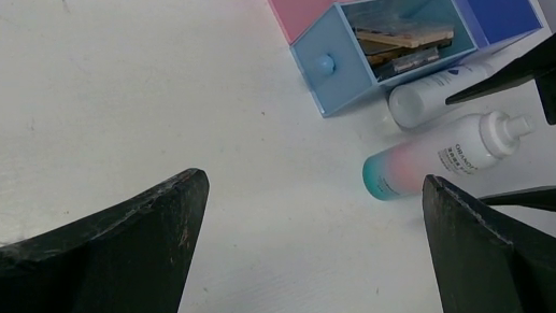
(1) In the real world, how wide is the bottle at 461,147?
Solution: roughly 38 mm
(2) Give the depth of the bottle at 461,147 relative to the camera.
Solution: roughly 303 mm
